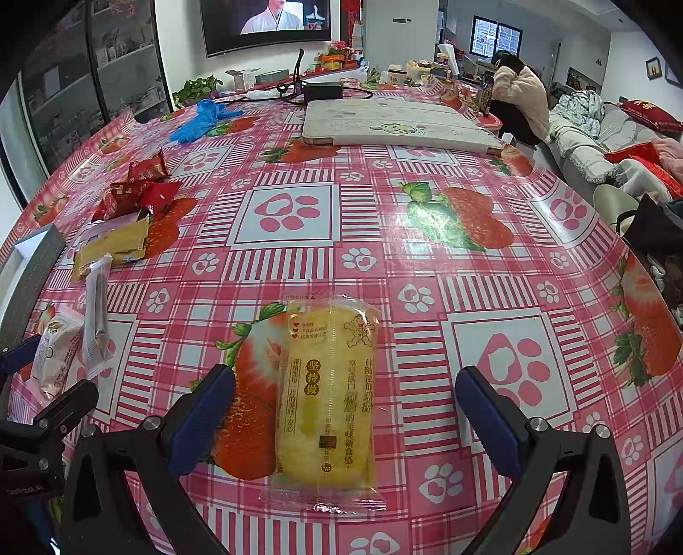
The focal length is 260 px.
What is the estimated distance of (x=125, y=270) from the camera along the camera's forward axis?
148 millimetres

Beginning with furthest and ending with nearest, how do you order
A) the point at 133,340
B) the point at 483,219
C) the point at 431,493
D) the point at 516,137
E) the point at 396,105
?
1. the point at 516,137
2. the point at 396,105
3. the point at 483,219
4. the point at 133,340
5. the point at 431,493

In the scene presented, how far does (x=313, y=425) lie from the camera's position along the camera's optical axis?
0.285 feet

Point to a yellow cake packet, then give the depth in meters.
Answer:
(328,396), 0.093 meters

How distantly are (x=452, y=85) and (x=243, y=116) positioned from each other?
102.1 centimetres

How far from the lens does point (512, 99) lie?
1016 millimetres

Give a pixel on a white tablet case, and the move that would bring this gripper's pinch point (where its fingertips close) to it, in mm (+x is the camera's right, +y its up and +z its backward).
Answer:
(397,123), offset (62, 237, -135)

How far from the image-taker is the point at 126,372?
0.346 feet

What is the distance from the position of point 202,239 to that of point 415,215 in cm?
15.0

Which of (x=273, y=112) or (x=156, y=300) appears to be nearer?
(x=156, y=300)

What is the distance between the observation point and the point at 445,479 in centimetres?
8.2

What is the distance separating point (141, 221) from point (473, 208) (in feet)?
0.869

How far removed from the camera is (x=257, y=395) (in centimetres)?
10.6

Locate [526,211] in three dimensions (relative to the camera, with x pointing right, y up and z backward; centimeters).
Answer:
(16.2, 7.2, -18.5)

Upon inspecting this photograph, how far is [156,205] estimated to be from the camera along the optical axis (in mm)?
179

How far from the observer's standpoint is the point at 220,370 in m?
0.094

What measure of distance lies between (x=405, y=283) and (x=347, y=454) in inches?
3.62

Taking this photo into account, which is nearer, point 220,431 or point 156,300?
point 220,431

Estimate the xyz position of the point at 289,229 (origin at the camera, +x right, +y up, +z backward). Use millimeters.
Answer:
(-35, 40, -165)

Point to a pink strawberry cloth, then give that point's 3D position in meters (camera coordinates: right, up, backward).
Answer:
[427,264], at (0.049, 0.016, -0.148)
